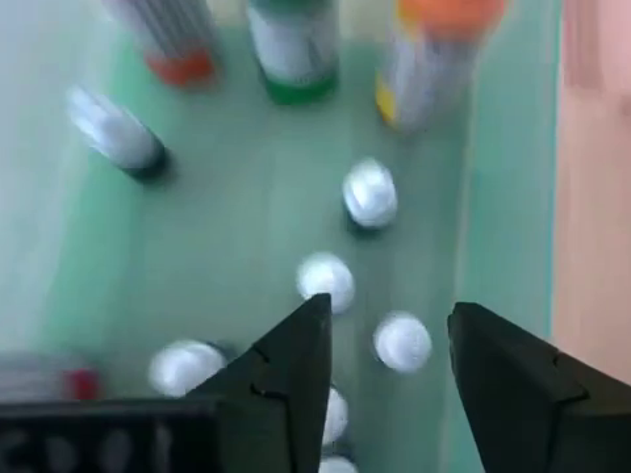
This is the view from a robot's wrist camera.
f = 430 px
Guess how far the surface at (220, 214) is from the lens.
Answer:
Roughly 0.181 m from the viewpoint.
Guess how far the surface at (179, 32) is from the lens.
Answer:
Roughly 0.170 m from the viewpoint.
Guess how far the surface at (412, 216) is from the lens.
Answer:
Roughly 0.177 m from the viewpoint.
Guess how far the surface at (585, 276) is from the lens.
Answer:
Roughly 0.168 m from the viewpoint.
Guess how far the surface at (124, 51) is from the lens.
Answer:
Roughly 0.199 m from the viewpoint.
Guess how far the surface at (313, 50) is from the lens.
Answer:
Roughly 0.161 m from the viewpoint.
